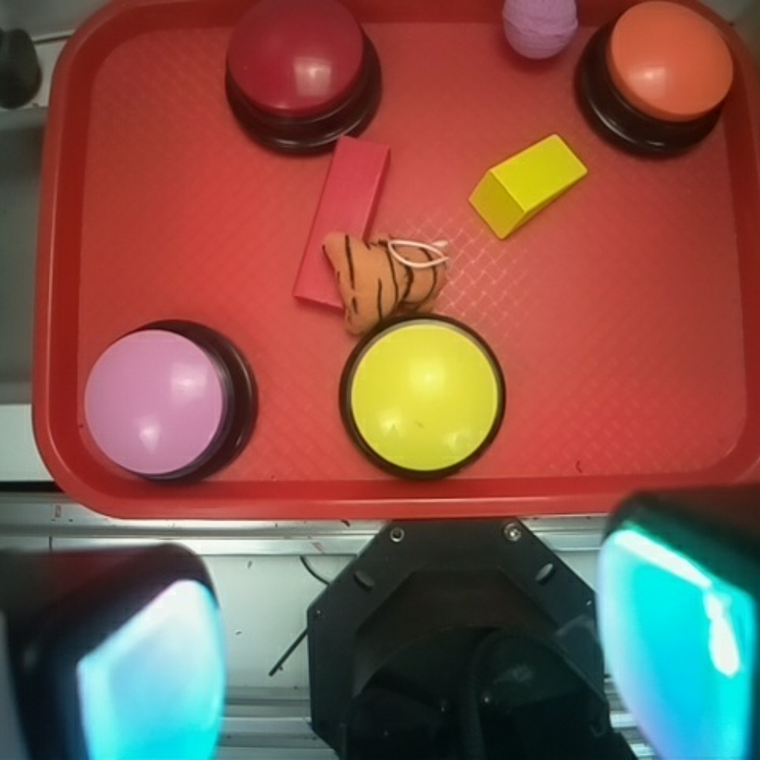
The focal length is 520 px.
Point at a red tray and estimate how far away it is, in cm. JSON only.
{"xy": [78, 236], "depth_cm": 28.7}
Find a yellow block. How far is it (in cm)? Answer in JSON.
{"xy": [528, 184], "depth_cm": 27.1}
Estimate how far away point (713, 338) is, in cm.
29.4
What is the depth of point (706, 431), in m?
0.291
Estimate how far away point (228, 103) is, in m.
0.292
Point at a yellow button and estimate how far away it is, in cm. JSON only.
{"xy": [421, 395], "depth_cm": 25.1}
